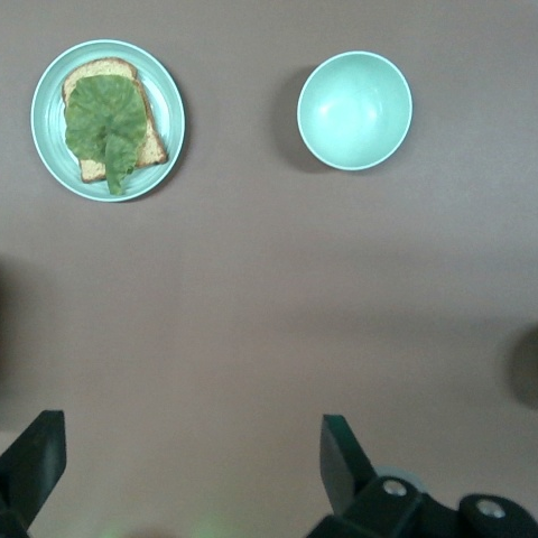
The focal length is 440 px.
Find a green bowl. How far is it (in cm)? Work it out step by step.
Location: (355, 100)
Edge pixels: (354, 52), (354, 169)
Size in the image = 169 − 52 = 117 px
Actual size ≈ 13.6 cm
Distance from the camera = focal length × actual size / size in the image = 440 × 13.6 / 117 = 51.1 cm
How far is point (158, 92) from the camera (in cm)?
56.4
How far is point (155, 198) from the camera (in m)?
0.596
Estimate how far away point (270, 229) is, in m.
0.596
